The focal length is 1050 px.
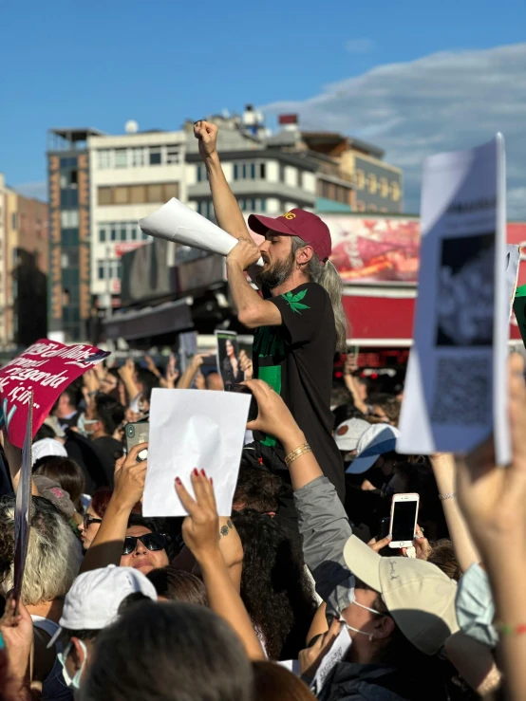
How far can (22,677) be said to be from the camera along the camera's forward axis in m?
2.71

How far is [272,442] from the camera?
389 centimetres

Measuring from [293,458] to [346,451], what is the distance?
4.08 m

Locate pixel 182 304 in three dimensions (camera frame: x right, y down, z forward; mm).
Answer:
(-1765, -1003, 23047)

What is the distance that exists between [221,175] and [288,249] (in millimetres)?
429

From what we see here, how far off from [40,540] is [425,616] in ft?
4.80

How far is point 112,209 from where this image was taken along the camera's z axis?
7750 centimetres

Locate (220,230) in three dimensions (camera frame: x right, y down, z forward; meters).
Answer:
(-0.14, -0.40, 3.50)

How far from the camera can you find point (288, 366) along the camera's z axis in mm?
3842

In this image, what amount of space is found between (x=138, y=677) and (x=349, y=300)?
21.7 meters

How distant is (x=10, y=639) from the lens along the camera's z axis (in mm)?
2734

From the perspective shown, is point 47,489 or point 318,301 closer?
point 318,301

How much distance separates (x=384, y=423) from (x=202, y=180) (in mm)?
70213

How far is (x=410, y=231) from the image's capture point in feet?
82.8

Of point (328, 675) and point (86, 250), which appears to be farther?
point (86, 250)

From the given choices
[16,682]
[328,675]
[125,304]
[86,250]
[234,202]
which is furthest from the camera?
[86,250]

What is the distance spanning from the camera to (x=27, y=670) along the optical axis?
2.80 metres

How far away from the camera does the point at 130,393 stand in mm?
9320

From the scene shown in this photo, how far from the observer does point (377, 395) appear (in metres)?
9.18

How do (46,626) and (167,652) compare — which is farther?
(46,626)

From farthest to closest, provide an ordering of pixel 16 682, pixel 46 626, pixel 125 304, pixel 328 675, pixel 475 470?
pixel 125 304
pixel 46 626
pixel 328 675
pixel 16 682
pixel 475 470

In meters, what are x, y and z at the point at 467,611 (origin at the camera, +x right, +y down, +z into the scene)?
(0.40, 0.52, 2.07)

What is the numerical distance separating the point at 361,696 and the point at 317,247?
193 cm
